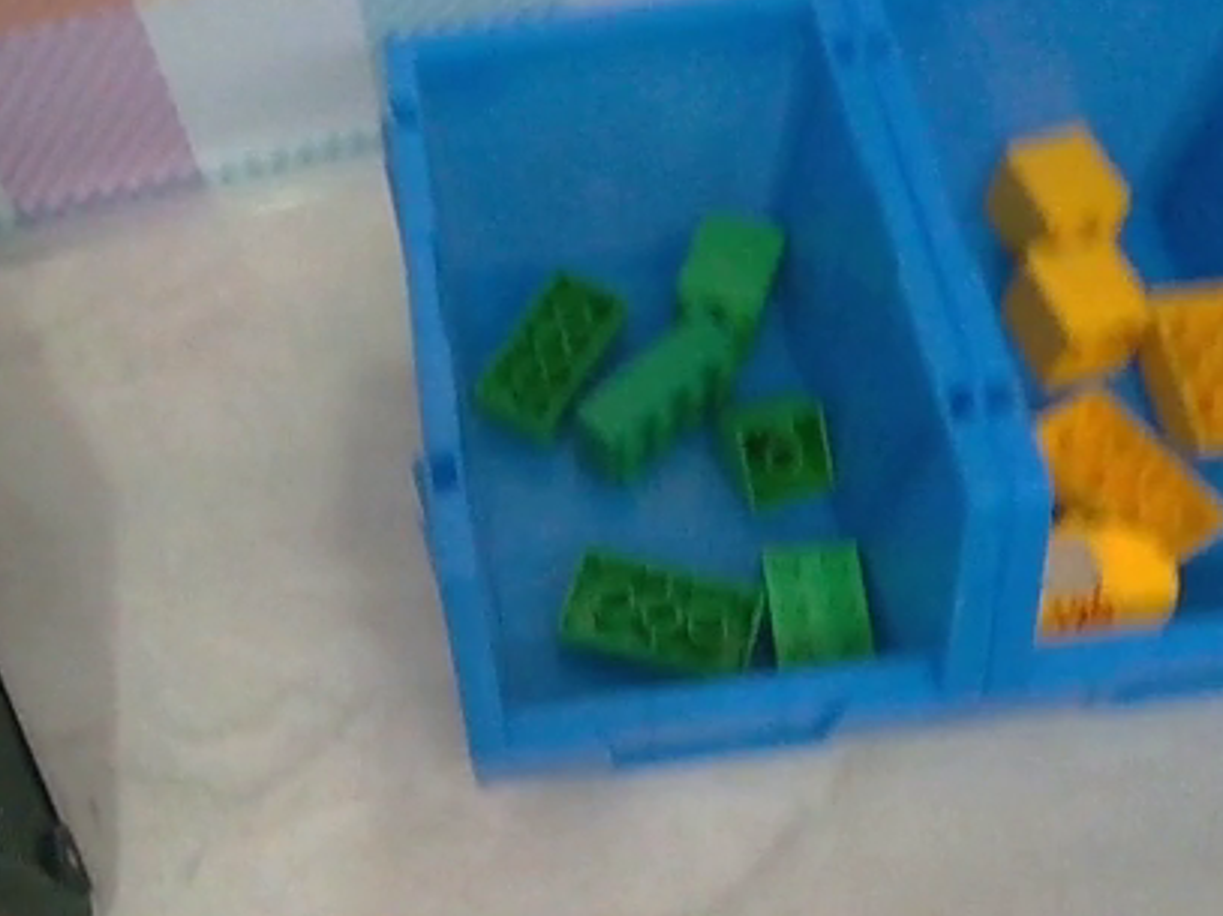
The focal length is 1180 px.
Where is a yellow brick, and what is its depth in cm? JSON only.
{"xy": [1215, 388], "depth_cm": 40.8}
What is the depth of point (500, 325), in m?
0.474
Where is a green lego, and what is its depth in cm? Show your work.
Location: (563, 340)
Opposite edges: (515, 332), (589, 378)
Apparent span = √((589 - 515)² + (378 - 332)²) = 87 px
Physical span ≈ 3.4 cm
Distance = focal length × physical span / apparent span = 1180 × 3.4 / 87 = 46.1 cm
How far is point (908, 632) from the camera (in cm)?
36.7
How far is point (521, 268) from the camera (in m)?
0.482
